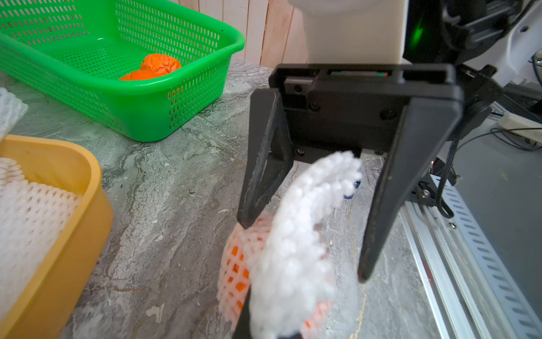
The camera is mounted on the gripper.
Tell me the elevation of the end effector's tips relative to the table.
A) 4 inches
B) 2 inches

A)

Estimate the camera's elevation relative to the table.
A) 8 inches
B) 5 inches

A)

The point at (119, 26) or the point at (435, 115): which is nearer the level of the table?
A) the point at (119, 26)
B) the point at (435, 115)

A)

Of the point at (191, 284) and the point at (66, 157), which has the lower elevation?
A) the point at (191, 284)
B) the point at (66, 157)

A)

